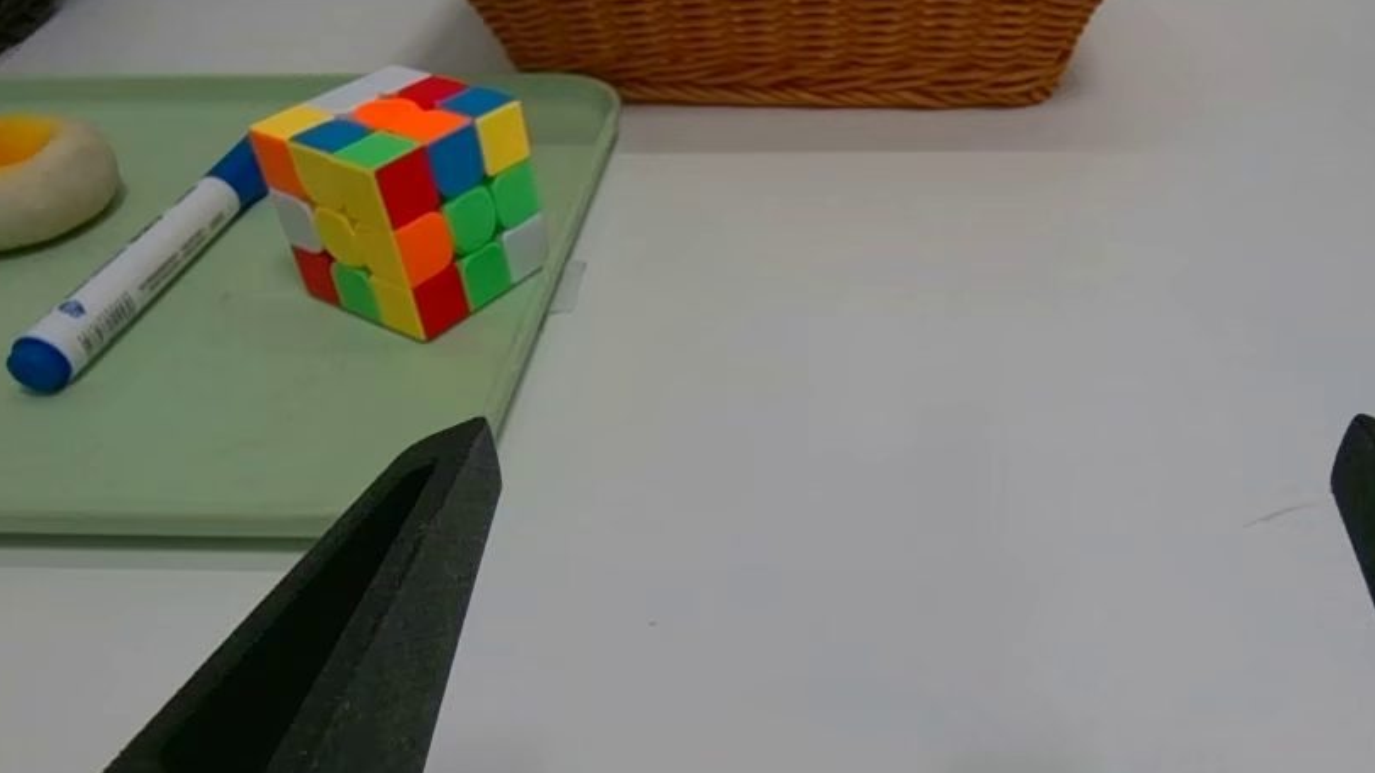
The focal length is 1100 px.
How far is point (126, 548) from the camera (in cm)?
26.4
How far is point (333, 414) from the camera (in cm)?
29.9
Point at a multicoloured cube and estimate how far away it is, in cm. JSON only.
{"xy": [397, 156], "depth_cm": 29.1}
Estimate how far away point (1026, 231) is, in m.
0.38
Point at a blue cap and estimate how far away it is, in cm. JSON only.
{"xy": [36, 363], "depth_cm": 29.9}
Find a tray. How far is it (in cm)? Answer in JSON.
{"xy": [217, 436], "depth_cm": 29.3}
